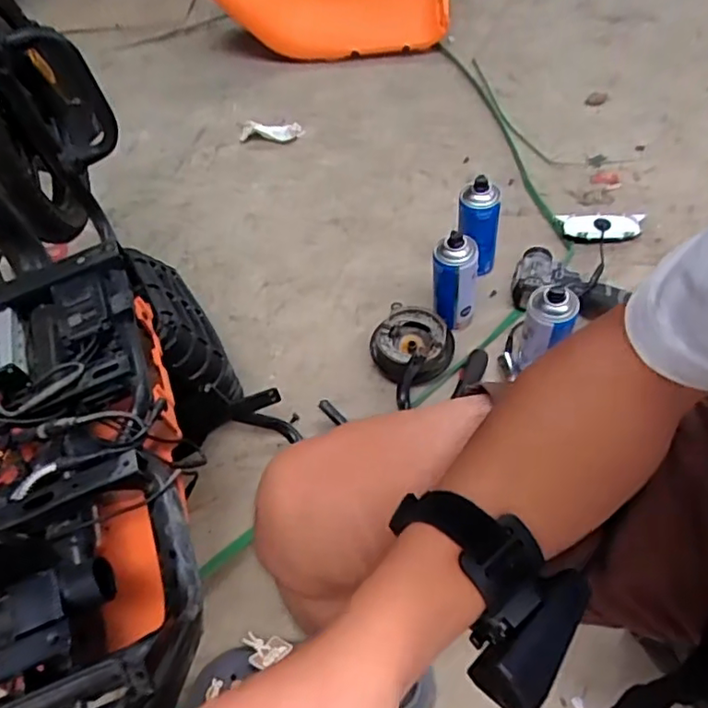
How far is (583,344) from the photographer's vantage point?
12.53 inches

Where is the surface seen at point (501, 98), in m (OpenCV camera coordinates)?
(0.345, -0.597, 1.383)

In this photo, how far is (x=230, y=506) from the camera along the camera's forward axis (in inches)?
32.98

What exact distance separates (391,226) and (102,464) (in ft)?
2.545

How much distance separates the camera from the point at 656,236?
1.036m

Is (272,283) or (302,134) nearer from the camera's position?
(272,283)

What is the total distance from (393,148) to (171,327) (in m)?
0.728

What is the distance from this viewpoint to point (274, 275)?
1.076m

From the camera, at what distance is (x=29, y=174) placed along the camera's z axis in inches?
32.51

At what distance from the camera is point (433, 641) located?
9.69 inches

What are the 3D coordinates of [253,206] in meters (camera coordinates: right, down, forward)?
(-0.208, -0.304, 1.219)

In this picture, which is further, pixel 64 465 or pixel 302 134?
pixel 302 134

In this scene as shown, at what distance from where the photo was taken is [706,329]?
0.909ft

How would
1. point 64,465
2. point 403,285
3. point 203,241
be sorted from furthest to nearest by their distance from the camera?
point 203,241 → point 403,285 → point 64,465

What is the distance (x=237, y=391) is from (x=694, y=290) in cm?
71.0

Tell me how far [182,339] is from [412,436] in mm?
513

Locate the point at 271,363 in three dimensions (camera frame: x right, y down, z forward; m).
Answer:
(-0.134, 0.016, 0.961)

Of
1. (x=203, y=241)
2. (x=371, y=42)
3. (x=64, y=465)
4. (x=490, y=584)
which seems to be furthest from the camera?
(x=371, y=42)

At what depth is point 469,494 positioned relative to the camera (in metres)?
0.279

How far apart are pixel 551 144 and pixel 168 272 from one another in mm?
815

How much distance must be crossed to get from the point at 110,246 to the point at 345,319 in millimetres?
414

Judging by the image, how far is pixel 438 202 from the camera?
1.167m

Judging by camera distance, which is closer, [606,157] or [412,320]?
[412,320]
